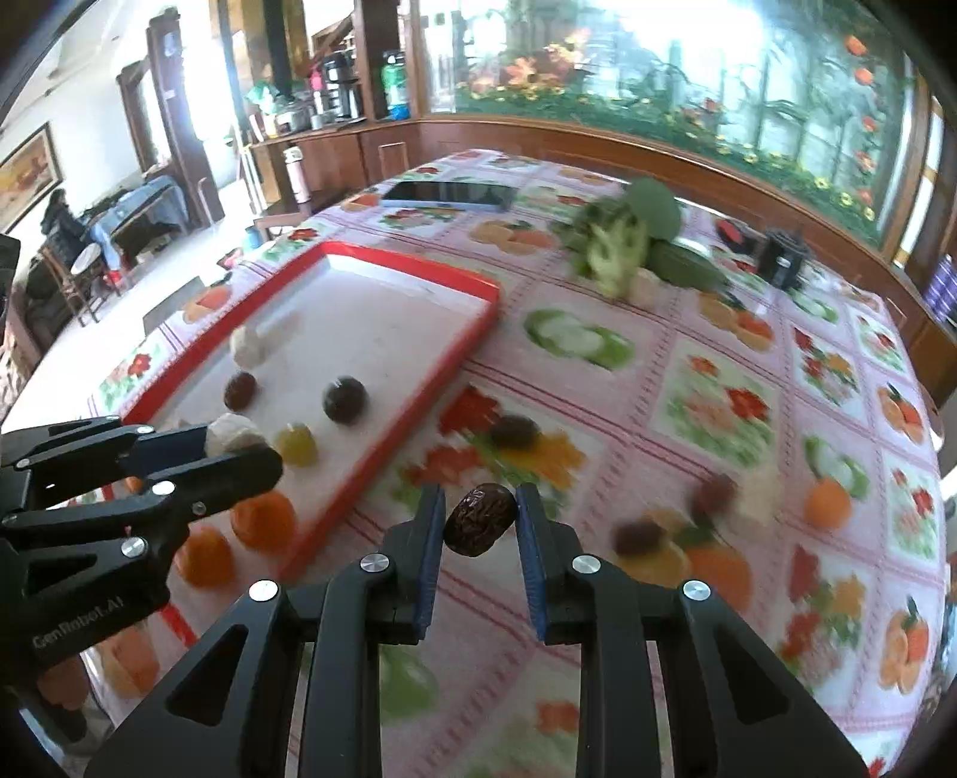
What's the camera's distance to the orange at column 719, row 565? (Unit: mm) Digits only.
151

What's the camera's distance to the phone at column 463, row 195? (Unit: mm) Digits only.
408

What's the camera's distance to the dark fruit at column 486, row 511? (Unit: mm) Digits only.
112

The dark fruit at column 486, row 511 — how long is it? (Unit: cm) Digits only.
3

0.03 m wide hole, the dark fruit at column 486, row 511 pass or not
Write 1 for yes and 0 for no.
1

